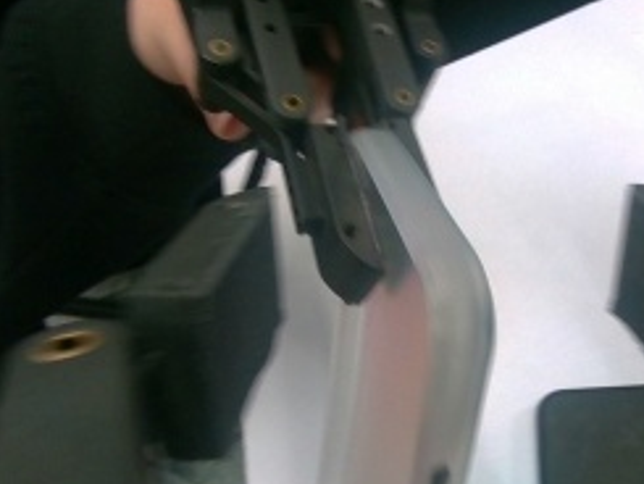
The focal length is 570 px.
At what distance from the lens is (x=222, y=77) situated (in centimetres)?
14.8

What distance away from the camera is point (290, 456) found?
29.3 cm

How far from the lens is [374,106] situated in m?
0.16

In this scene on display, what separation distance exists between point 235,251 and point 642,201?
65mm

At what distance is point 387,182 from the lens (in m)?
0.13

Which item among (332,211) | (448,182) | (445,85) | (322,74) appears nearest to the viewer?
(332,211)

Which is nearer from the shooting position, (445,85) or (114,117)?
(114,117)

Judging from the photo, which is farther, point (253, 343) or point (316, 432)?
point (316, 432)

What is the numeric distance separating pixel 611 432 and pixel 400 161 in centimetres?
16.3

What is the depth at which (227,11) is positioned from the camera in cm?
15.3

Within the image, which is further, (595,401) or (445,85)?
(445,85)

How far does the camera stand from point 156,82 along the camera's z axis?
9.39 inches

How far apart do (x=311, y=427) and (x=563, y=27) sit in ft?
1.34

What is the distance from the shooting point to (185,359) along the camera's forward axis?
75 mm

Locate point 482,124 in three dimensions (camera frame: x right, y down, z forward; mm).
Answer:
(123, -90, 426)

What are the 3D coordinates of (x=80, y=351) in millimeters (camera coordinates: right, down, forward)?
(-28, 13, 73)

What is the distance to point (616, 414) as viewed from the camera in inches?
8.89

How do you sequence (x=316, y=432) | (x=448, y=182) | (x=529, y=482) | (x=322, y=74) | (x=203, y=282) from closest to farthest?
(x=203, y=282), (x=322, y=74), (x=529, y=482), (x=316, y=432), (x=448, y=182)

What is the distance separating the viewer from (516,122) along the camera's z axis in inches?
16.25

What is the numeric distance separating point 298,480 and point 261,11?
0.711 feet

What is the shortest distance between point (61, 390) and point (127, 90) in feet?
0.66

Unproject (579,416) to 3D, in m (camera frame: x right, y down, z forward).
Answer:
(0.110, 0.075, 0.232)

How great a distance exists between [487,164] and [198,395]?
34.9 cm
